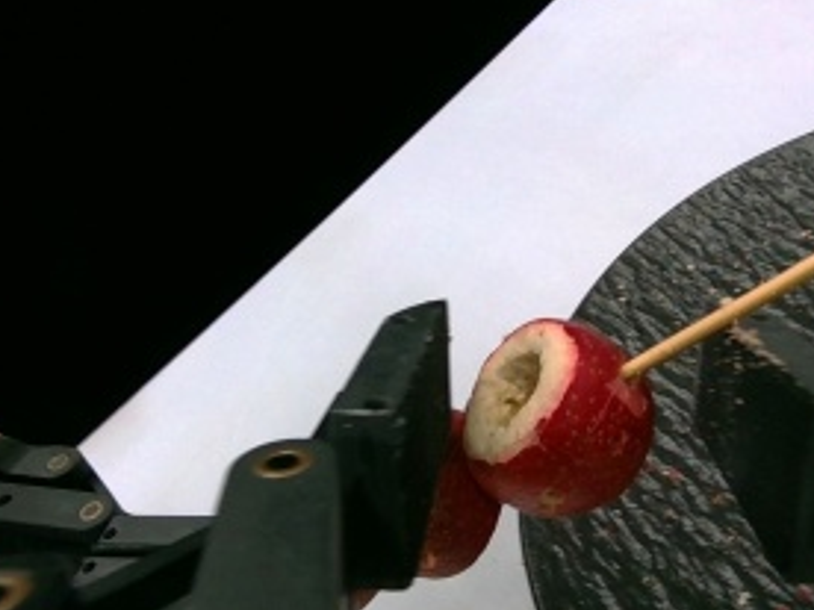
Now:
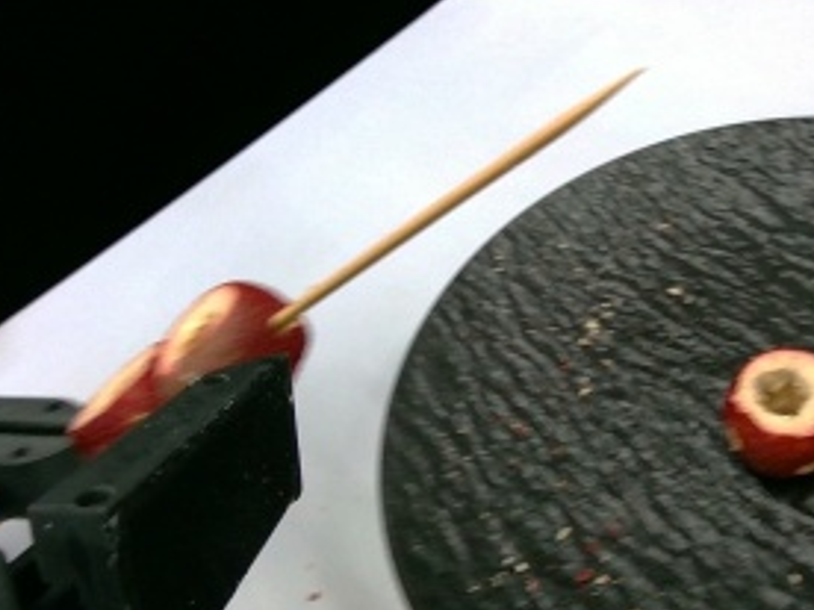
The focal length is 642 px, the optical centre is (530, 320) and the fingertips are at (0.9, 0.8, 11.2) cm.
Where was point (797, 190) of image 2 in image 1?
out of view
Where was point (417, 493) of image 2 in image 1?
[566, 556]
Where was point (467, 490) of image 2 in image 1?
[622, 550]
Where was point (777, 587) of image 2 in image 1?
out of view
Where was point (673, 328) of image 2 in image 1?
out of view
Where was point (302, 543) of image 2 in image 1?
out of view
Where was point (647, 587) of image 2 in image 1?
out of view
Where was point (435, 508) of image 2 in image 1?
[588, 572]
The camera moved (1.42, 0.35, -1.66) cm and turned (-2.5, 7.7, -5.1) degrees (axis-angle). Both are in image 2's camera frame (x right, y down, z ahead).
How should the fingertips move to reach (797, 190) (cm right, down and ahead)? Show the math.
Same point in image 1: out of view, so can't triangulate
Depth ≈ 21.2 cm
Right of the camera = (x - centre x) × depth / focal length = (797 - 530) × 21.2 / 642 = 8.8 cm
Down from the camera = (y - centre y) × depth / focal length = (190 - 320) × 21.2 / 642 = -4.3 cm
Offset = (right, down, depth) - fingertips = (8.8, -4.3, 21.2) - (0.9, 0.8, 11.2) = (7.9, -5.1, 10.0) cm
Would closing now pinch that exact spot? no
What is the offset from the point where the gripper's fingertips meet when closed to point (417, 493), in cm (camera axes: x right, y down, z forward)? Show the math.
Same point in image 1: (566, 556)
Lens distortion: small
Corrected for the turn = (566, 556) rotated by (2.5, -7.7, 5.1) degrees = (460, 524)
Shift in x = 460 - 417 = 43 px
Pixels from centre = 460 - 530 = -70 px
Depth = (focal length × move right - pixels from centre × move ahead) / shift = (642 × 1.42 - (-70) × (-1.66)) / 43 = (911.64 - 116.2) / 43 = 795.44 / 43 = 18.5 cm
Right of the camera = (x - centre x) × depth / focal length = (417 - 530) × 18.5 / 642 = -3.3 cm
Down from the camera = (y - centre y) × depth / focal length = (493 - 320) × 18.5 / 642 = 5.0 cm
Offset = (right, down, depth) - fingertips = (-3.3, 5.0, 18.5) - (0.9, 0.8, 11.2) = (-4.2, 4.2, 7.3) cm
Would closing now pinch that exact spot? no
